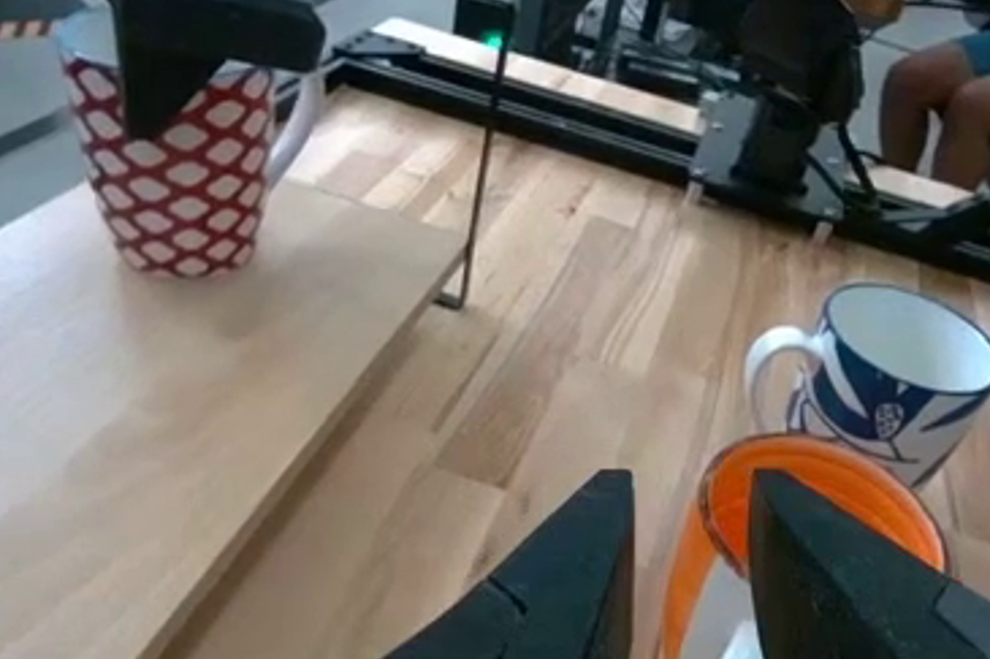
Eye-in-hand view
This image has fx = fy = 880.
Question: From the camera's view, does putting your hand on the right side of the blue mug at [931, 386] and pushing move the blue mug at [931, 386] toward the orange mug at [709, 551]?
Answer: yes

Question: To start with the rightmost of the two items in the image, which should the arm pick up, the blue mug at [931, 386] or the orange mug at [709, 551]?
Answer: the blue mug

